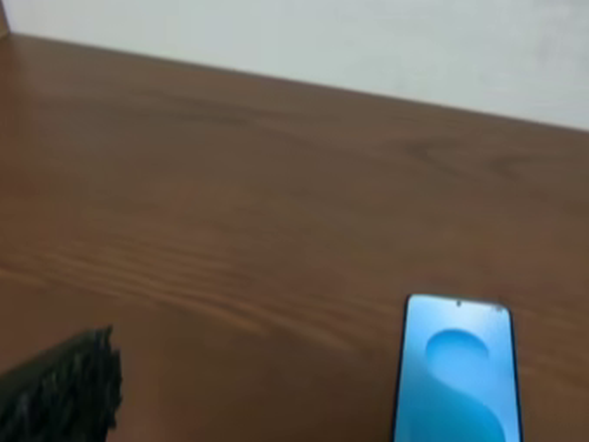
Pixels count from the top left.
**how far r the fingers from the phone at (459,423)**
~26.3 centimetres.

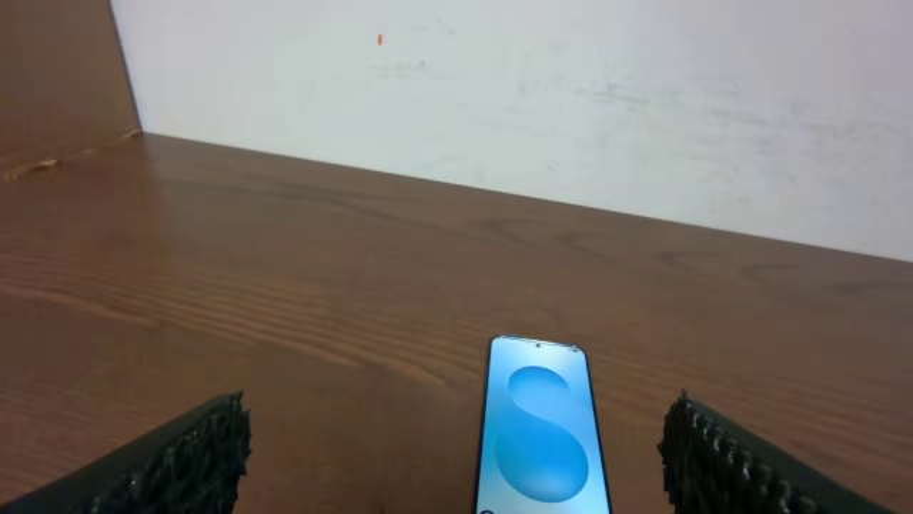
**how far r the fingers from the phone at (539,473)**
~19.7 centimetres.

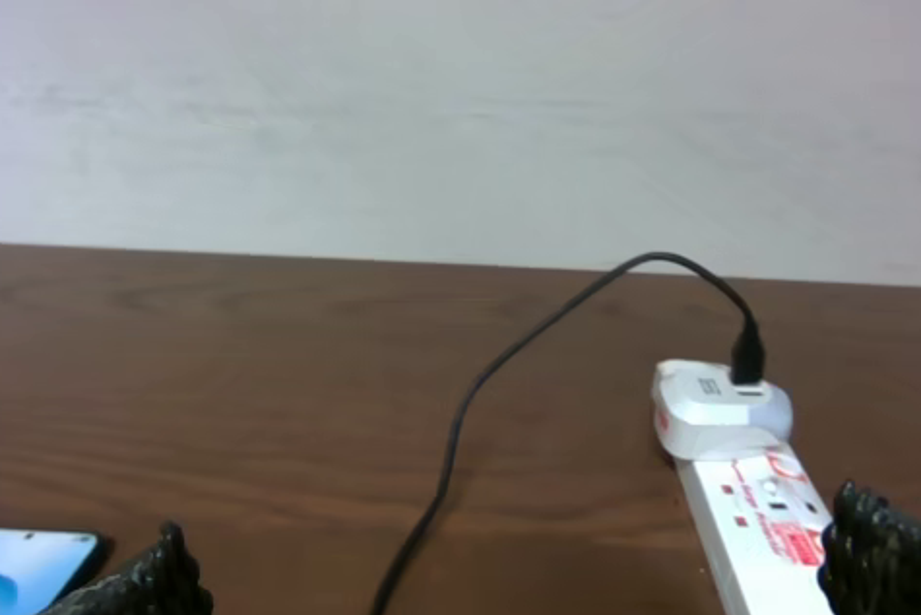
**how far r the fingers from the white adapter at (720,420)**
~26.1 centimetres.

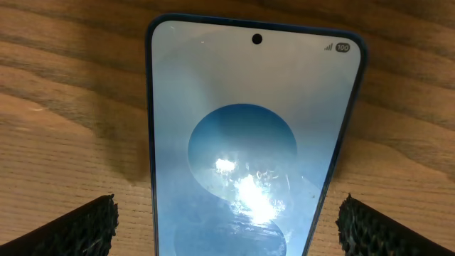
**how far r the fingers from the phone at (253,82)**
~5.3 centimetres.

